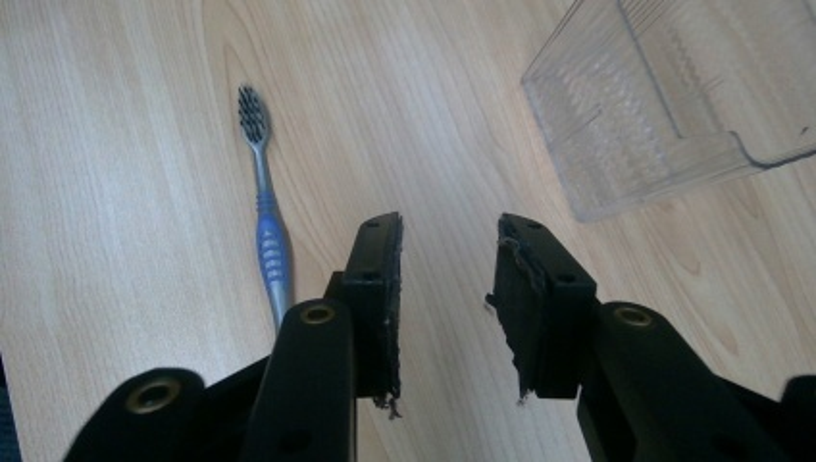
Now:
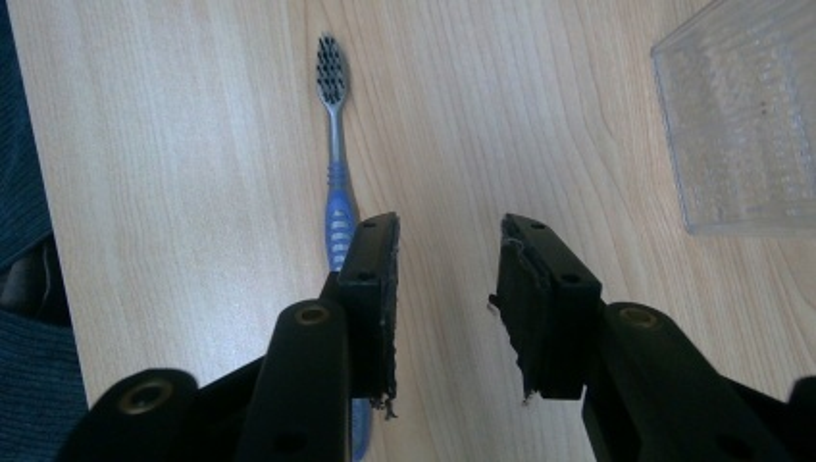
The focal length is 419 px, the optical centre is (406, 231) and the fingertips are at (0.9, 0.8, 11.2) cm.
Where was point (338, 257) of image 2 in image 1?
[271, 272]
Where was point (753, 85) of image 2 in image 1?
[604, 101]
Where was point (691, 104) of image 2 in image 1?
[561, 119]
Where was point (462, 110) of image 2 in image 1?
[372, 139]
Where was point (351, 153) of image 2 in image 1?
[276, 183]
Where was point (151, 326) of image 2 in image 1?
[90, 363]
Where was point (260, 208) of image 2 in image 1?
[196, 240]
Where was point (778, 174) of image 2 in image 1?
[636, 162]
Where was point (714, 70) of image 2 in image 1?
[573, 92]
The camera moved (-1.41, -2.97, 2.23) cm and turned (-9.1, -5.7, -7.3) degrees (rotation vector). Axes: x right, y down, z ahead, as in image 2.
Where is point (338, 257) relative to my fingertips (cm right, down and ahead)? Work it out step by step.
Same point in image 1: (271, 272)
Lens distortion: small
With the camera's turn undone = (271, 272) rotated by (9.1, 5.7, 7.3) degrees = (316, 191)
Disparity in y = 191 - 257 = -66 px
Pixels from centre = 191 - 231 = -40 px
Depth = (focal length * move down - pixels from centre * move ahead) / disparity = (419 * (-2.97) - (-40) * 2.23) / (-66) = (-1244.43 - (-89.2)) / (-66) = -1155.23 / (-66) = 17.5 cm
Right of the camera = (x - centre x) * depth / focal length = (338 - 406) * 17.5 / 419 = -2.8 cm
Down from the camera = (y - centre y) * depth / focal length = (257 - 231) * 17.5 / 419 = 1.1 cm
From the fingertips = (right, down, depth) - fingertips = (-2.8, 1.1, 17.5) - (0.9, 0.8, 11.2) = (-3.7, 0.3, 6.3) cm
Between the fingers? no
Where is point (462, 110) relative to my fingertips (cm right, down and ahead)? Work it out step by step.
Same point in image 1: (372, 139)
Lens distortion: small
With the camera's turn undone = (372, 139) rotated by (9.1, 5.7, 7.3) degrees = (430, 65)
Disparity in y = 65 - 110 = -45 px
Pixels from centre = 65 - 231 = -166 px
Depth = (focal length * move down - pixels from centre * move ahead) / disparity = (419 * (-2.97) - (-166) * 2.23) / (-45) = (-1244.43 - (-370.18)) / (-45) = -874.25 / (-45) = 19.4 cm
Right of the camera = (x - centre x) * depth / focal length = (462 - 406) * 19.4 / 419 = 2.6 cm
Down from the camera = (y - centre y) * depth / focal length = (110 - 231) * 19.4 / 419 = -5.6 cm
From the fingertips = (right, down, depth) - fingertips = (2.6, -5.6, 19.4) - (0.9, 0.8, 11.2) = (1.7, -6.4, 8.2) cm
Between the fingers? no
